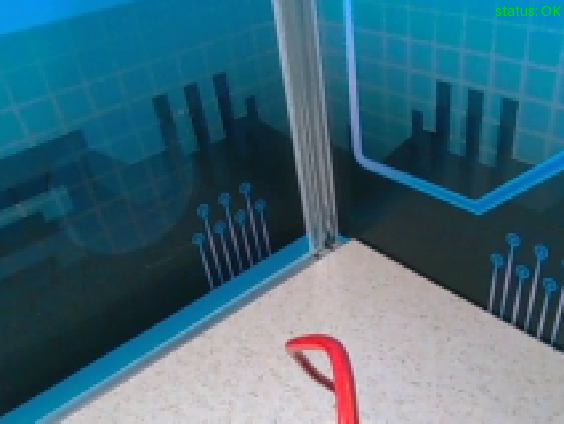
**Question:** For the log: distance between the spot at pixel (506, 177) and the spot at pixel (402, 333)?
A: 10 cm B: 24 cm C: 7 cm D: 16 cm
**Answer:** B: 24 cm

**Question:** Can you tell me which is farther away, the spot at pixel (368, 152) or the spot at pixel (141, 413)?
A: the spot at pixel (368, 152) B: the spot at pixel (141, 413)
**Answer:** A: the spot at pixel (368, 152)

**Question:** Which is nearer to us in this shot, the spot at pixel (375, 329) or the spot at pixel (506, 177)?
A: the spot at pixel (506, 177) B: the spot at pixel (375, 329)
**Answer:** A: the spot at pixel (506, 177)

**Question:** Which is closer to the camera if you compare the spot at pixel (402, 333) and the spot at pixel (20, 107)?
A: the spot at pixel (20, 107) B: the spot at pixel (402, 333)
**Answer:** A: the spot at pixel (20, 107)

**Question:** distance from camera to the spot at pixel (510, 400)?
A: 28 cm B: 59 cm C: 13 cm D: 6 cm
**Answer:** B: 59 cm

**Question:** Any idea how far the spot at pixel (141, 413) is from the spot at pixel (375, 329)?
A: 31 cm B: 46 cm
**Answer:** A: 31 cm

